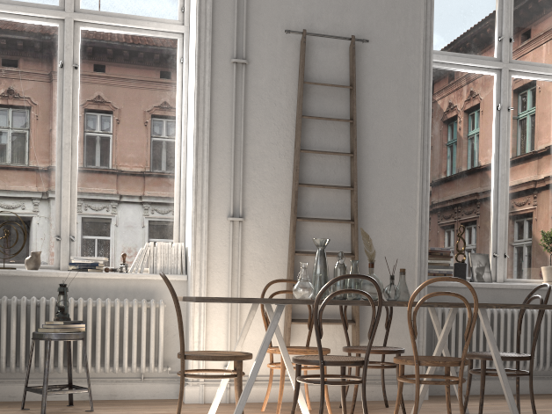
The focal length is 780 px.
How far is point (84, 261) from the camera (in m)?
5.78
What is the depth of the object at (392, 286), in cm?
495.1
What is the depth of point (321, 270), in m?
4.89
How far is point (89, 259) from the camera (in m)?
5.80
